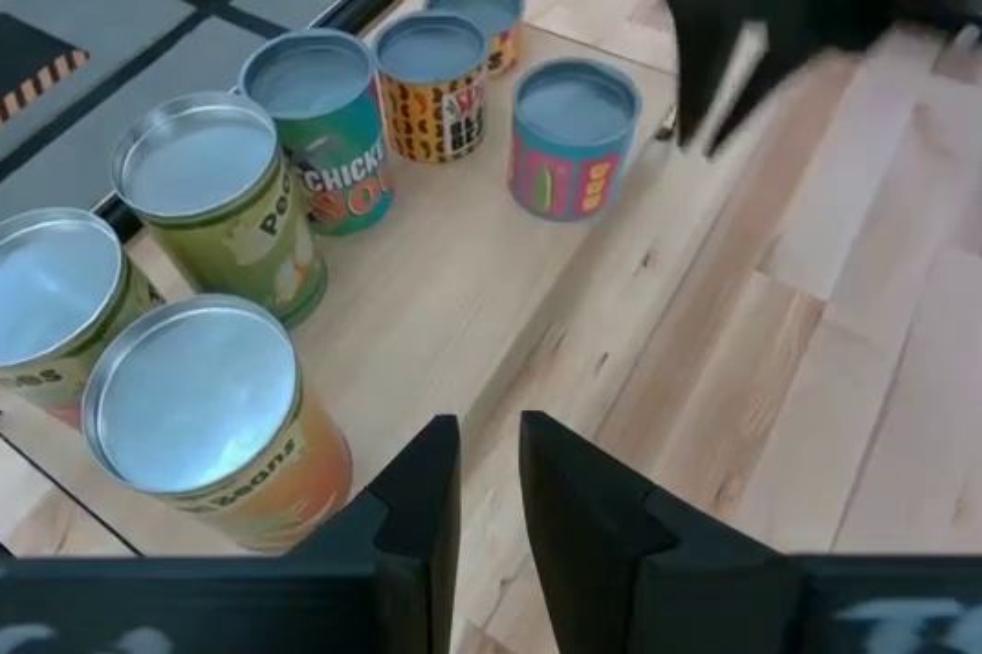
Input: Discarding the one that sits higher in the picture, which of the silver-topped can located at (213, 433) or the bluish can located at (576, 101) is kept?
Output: the silver-topped can
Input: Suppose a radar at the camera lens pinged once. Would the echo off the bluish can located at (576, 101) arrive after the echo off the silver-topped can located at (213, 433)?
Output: yes
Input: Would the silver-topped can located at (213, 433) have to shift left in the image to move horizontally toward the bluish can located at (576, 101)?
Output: no
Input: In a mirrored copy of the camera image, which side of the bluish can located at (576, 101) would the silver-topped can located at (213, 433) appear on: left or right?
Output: right
